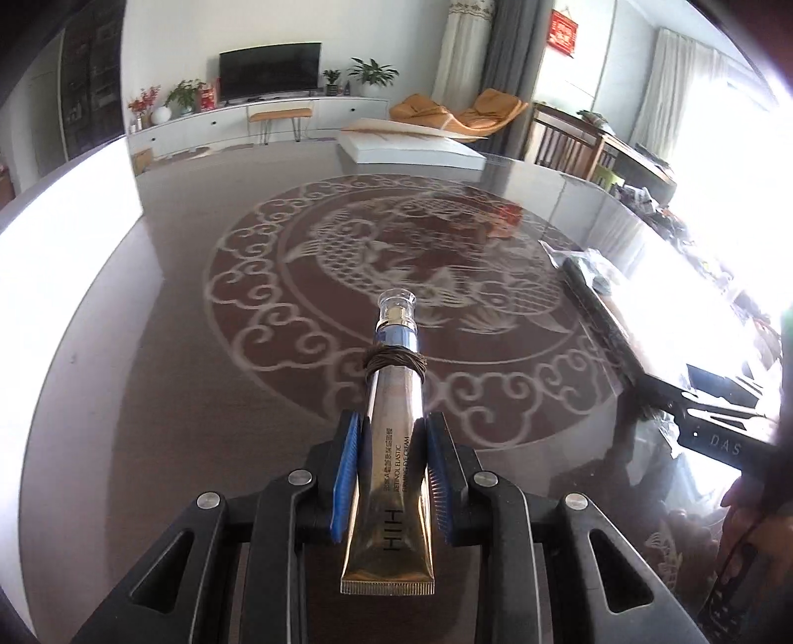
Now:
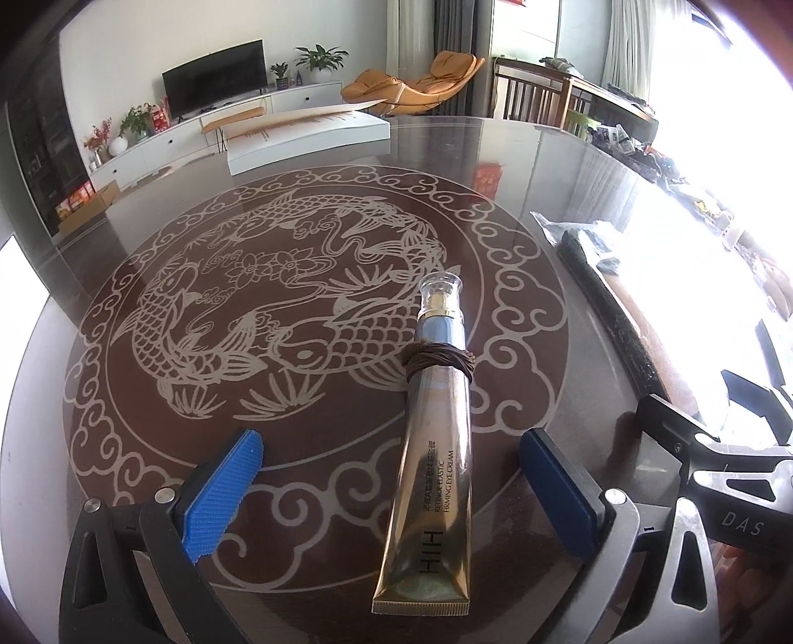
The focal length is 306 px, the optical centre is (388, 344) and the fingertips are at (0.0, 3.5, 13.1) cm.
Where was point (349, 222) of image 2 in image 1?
[489, 227]
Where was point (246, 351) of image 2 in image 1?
[453, 290]
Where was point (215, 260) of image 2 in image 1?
[390, 224]
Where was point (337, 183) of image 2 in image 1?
[463, 196]
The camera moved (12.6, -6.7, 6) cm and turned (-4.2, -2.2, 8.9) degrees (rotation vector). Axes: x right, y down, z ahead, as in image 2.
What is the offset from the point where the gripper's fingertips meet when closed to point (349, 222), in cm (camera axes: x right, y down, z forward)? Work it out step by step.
In image 1: (489, 227)
Lens distortion: too large to triangulate
Estimated depth: about 22.3 cm
Right of the camera: about -3.0 cm
Down from the camera: about -9.5 cm
Offset = (right, down, depth) - fingertips = (-3.0, -9.5, 22.3) - (0.0, 3.5, 13.1) = (-3.0, -13.0, 9.2) cm
If I closed now, would that point be between the fingertips? no
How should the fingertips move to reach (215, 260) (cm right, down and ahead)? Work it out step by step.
In image 1: (390, 224)
Lens distortion: too large to triangulate
Estimated depth: about 20.1 cm
Right of the camera: about -13.2 cm
Down from the camera: about -6.4 cm
Offset = (right, down, depth) - fingertips = (-13.2, -6.4, 20.1) - (0.0, 3.5, 13.1) = (-13.2, -9.9, 7.0) cm
If I closed now, would that point be between the fingertips? no
